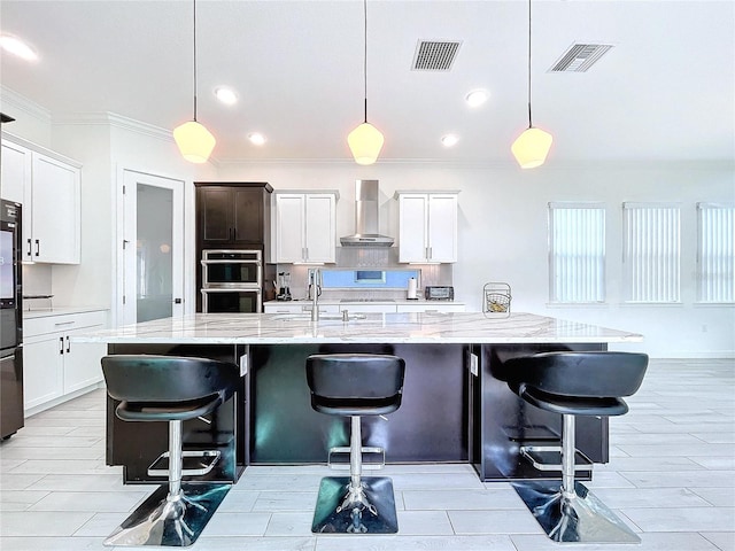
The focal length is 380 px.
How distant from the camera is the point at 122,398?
5.47 ft

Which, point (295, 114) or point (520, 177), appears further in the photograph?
point (520, 177)

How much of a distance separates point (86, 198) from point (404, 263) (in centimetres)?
392

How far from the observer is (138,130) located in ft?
14.2

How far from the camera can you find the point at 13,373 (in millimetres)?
2803

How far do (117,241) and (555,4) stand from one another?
4555 mm

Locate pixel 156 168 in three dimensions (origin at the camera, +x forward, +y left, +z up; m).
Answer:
(4.52, 2.51, 1.28)

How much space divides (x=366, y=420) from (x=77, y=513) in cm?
158

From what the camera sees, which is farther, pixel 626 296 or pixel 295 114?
pixel 626 296

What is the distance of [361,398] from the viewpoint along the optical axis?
179cm

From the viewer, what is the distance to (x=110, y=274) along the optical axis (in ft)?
13.5

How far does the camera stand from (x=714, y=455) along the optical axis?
8.52 feet

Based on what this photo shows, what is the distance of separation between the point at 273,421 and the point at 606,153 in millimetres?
5514

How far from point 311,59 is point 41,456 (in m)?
3.45

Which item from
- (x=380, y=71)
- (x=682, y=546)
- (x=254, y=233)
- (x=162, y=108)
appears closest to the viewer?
(x=682, y=546)

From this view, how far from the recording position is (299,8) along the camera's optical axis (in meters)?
2.46

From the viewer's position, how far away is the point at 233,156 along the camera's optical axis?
5434mm

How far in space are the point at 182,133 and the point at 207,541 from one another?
6.76 feet

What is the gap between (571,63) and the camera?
3.04 m

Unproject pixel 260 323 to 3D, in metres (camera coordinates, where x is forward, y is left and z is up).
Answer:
(2.47, 0.70, -0.31)

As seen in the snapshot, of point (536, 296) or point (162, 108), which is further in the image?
point (536, 296)

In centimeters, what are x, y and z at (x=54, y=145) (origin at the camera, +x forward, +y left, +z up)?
(412, 340, 142)

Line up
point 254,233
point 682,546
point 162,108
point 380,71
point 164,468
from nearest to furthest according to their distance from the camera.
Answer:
1. point 682,546
2. point 164,468
3. point 380,71
4. point 162,108
5. point 254,233
